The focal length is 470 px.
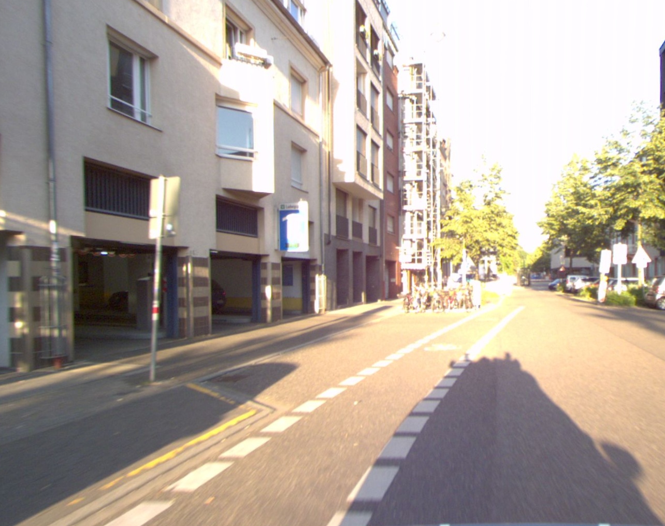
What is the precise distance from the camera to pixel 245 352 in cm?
1144

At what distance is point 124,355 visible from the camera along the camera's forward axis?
439 inches

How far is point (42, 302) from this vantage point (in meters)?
9.27

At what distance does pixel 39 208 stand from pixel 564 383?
9158 millimetres

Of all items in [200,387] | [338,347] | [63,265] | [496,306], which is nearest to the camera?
[200,387]

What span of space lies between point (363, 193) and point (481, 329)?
1181 centimetres

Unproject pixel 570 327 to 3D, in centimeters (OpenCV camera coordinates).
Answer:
(725, 194, 1298)

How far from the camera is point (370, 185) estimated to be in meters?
23.6

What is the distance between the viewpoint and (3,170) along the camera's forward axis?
8.92m

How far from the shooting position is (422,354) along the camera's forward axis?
32.9ft

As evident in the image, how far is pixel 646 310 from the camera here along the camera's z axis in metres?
17.2

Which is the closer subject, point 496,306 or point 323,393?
point 323,393

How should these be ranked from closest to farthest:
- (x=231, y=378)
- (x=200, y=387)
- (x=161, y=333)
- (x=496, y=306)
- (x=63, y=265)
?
1. (x=200, y=387)
2. (x=231, y=378)
3. (x=63, y=265)
4. (x=161, y=333)
5. (x=496, y=306)

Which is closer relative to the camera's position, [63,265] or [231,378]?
[231,378]

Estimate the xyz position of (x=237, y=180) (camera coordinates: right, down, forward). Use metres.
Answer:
(-2.39, -2.26, 14.26)

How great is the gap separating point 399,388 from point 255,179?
9.03 m

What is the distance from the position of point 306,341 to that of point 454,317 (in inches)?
283

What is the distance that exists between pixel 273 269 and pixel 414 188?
1934 cm

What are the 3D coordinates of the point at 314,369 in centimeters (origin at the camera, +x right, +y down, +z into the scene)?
(-24, 203, 918)

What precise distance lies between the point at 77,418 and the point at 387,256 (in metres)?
24.5

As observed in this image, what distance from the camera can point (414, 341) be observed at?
12025 mm

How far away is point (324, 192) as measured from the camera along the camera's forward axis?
68.8 ft

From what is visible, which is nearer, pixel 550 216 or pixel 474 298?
pixel 474 298
